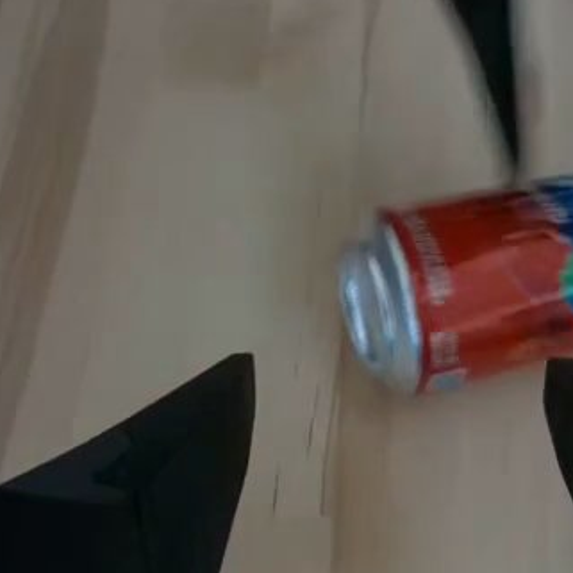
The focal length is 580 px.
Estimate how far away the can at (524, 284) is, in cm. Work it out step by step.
True span ~ 5.4 cm
Opposite edges: (506, 189), (539, 359)
Span in the image = sqrt((539 - 506)**2 + (359 - 189)**2) = 173 px
Depth = focal length * true span / span in the image = 580 * 5.4 / 173 = 18.1 cm
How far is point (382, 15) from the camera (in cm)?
28.4
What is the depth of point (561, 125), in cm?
28.0
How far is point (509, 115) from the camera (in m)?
0.167
